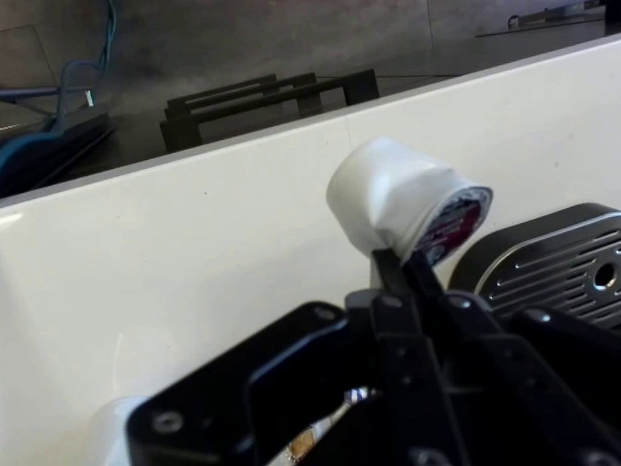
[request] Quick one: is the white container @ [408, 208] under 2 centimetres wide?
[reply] nope
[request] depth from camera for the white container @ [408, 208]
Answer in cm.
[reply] 16.1
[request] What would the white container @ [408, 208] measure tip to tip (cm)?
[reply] 5.5
